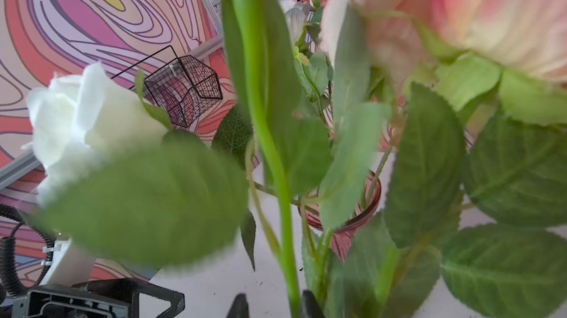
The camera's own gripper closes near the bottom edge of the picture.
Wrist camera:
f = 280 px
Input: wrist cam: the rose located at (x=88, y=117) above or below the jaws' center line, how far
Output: Roughly 2.1 inches up.
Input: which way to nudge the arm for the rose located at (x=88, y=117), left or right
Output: I'm going with left.
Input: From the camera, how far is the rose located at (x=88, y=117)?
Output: Close to 3.9 inches.
